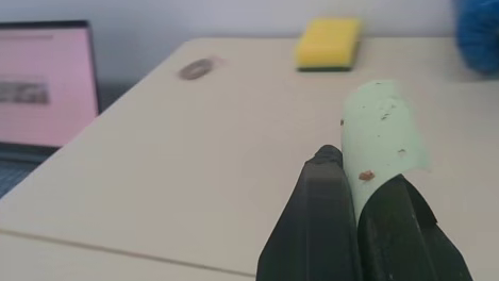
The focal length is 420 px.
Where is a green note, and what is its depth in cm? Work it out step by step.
Pixel: (383, 141)
Edges: (343, 155), (419, 137)
Apparent span = sqrt((419 - 343)^2 + (155 - 137)^2) = 78 px
True span ≈ 1.5 cm
Depth = focal length * true span / apparent span = 420 * 1.5 / 78 = 8.1 cm
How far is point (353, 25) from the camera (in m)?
0.53
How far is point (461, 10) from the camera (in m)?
0.39
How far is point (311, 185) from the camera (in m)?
0.07
